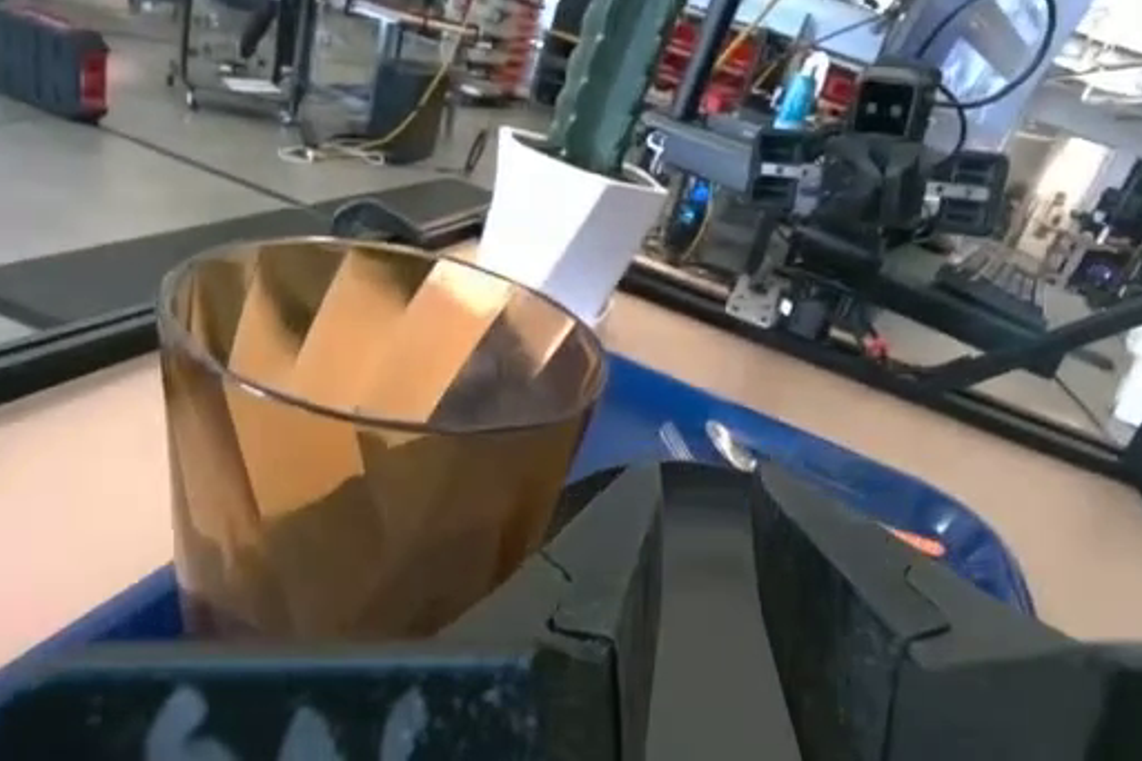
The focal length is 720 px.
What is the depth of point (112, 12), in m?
4.579
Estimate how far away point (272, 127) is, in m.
3.924
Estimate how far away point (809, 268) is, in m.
0.744
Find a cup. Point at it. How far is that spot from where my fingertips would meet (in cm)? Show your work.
Where the fingertips would meet: at (710, 493), depth ≈ 11.0 cm
Cup: at (370, 450), depth ≈ 11.9 cm
Forward = object depth - fingertip depth = 11.9 - 11.0 = 0.9 cm
Right of the fingertips ≈ -5.5 cm
Down from the fingertips ≈ -0.5 cm
Straight-line distance = √(forward² + right² + down²) = √(0.9² + (-5.5)² + (-0.5)²) = 5.6 cm
